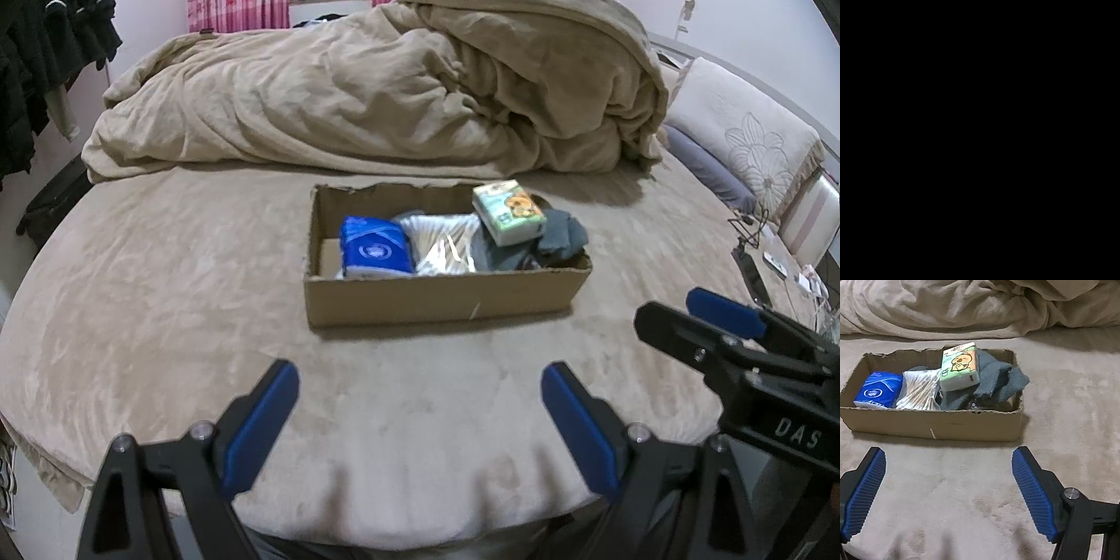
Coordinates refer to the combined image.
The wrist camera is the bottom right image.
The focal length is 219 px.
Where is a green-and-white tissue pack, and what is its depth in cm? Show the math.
Position in the image: (960, 366)
Opposite edges: (941, 370), (977, 365)
Size in pixels = sqrt((977 - 941)**2 + (370 - 365)**2) = 36 px
Real size ~ 4.5 cm
Depth = focal length * real size / size in pixels = 219 * 4.5 / 36 = 27.4 cm
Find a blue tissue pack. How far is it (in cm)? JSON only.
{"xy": [879, 390], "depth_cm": 29.9}
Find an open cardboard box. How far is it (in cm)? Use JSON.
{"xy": [937, 424], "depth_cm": 26.4}
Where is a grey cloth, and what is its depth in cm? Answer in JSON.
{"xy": [994, 381], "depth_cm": 24.2}
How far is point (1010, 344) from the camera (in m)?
0.439
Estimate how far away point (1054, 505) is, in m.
0.070
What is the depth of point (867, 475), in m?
0.092
